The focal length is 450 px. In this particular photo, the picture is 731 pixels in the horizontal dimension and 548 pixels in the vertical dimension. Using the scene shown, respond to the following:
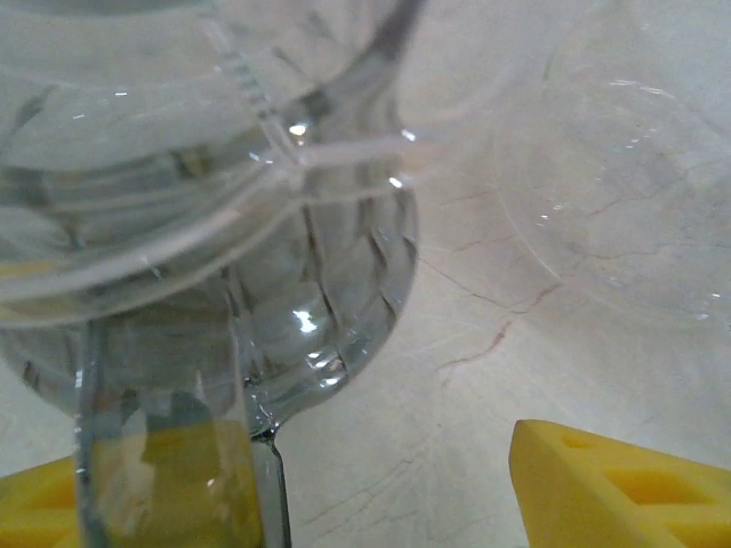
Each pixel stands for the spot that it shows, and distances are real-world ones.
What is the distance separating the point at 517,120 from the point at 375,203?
7.0cm

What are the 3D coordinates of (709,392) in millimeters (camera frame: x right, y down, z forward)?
(111, 37, 140)

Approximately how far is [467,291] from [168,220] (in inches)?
3.75

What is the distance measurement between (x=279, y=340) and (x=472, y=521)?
70 millimetres

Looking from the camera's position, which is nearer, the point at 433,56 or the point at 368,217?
the point at 368,217

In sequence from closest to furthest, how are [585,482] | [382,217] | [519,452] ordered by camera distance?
1. [585,482]
2. [519,452]
3. [382,217]

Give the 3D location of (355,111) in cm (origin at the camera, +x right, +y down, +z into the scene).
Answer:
(-0.1, -6.0, 16.3)

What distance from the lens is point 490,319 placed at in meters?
0.139

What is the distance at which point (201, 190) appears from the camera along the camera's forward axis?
142 millimetres

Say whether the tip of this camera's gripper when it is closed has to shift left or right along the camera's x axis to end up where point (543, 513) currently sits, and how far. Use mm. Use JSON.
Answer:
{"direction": "right", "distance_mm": 32}

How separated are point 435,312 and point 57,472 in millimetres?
100

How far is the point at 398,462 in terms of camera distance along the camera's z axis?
4.73 inches

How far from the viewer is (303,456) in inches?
4.63

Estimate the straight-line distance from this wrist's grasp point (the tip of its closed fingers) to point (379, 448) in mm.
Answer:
31

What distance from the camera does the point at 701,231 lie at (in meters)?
0.163

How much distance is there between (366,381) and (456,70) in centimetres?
12.8

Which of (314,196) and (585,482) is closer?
(585,482)

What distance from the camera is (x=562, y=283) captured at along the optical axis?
0.483ft

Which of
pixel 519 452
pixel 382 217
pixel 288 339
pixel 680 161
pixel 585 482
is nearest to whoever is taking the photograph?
pixel 585 482

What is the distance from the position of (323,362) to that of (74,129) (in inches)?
4.45

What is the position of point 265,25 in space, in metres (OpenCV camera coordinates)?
(-0.036, -0.097, 0.173)

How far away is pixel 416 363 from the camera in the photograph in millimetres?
131

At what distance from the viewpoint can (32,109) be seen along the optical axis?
0.486ft

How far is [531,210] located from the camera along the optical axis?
0.157 meters

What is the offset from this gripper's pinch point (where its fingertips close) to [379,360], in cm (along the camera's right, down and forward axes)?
(0.5, -1.1, 3.7)

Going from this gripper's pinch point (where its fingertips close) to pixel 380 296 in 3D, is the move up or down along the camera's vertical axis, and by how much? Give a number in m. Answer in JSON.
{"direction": "up", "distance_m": 0.029}
